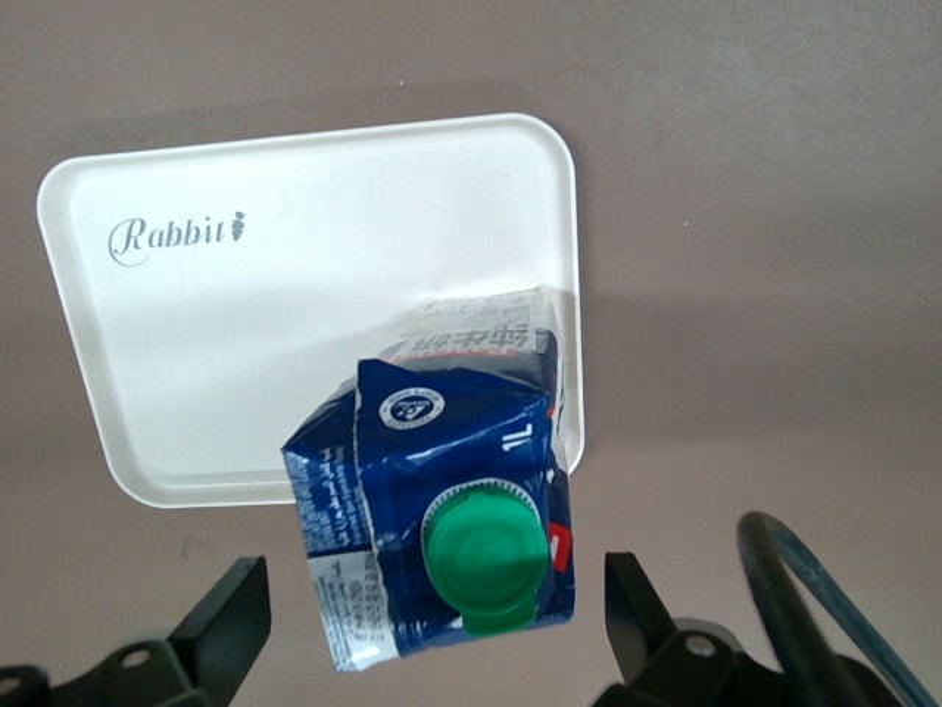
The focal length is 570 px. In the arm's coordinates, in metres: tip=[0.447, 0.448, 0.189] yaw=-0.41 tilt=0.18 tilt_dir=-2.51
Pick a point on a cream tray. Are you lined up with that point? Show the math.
Cream tray: pixel (295, 293)
Going straight down, the gripper lands at: (437, 563)
Gap right in the picture ≈ -0.109 m
Gap up in the picture ≈ 0.048 m
Picture right, in the arm's axes = (cos(yaw), sin(yaw)) = (cos(-0.41), sin(-0.41)) = (0.917, -0.399)
Picture up, in the arm's axes = (-sin(yaw), cos(yaw)) = (0.399, 0.917)
Move = gap right × picture right + gap up × picture up = -0.109 × (0.917, -0.399) + 0.048 × (0.399, 0.917) = (-0.081, 0.088) m
Goal = tip + move = (0.447, 0.448) + (-0.081, 0.088) = (0.366, 0.536) m
Distance to move = √((-0.081)² + 0.088²) = 0.120 m
Lined up (within 0.02 m)? 0.120 ≥ 0.02, so no
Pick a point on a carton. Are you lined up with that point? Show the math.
Carton: pixel (427, 442)
Going straight down, the gripper lands at: (437, 563)
Gap right in the picture ≈ 0.001 m
Gap up in the picture ≈ 0.044 m
Picture right, in the arm's axes = (cos(yaw), sin(yaw)) = (cos(-0.41), sin(-0.41)) = (0.917, -0.399)
Picture up, in the arm's axes = (-sin(yaw), cos(yaw)) = (0.399, 0.917)
Move = gap right × picture right + gap up × picture up = 0.001 × (0.917, -0.399) + 0.044 × (0.399, 0.917) = (0.018, 0.040) m
Goal = tip + move = (0.447, 0.448) + (0.018, 0.040) = (0.465, 0.488) m
Distance to move = √(0.018² + 0.040²) = 0.044 m
Lined up (within 0.02 m)? 0.044 ≥ 0.02, so no
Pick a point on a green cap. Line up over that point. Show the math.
Green cap: pixel (484, 557)
Going straight down, the gripper lands at: (437, 563)
Gap right in the picture ≈ 0.015 m
Gap up in the picture ≈ 0.018 m
Picture right, in the arm's axes = (cos(yaw), sin(yaw)) = (cos(-0.41), sin(-0.41)) = (0.917, -0.399)
Picture up, in the arm's axes = (-sin(yaw), cos(yaw)) = (0.399, 0.917)
Move = gap right × picture right + gap up × picture up = 0.015 × (0.917, -0.399) + 0.018 × (0.399, 0.917) = (0.021, 0.011) m
Goal = tip + move = (0.447, 0.448) + (0.021, 0.011) = (0.468, 0.459) m
Distance to move = √(0.021² + 0.011²) = 0.024 m
Lined up before moving (within 0.02 m)? 0.024 ≥ 0.02, so no
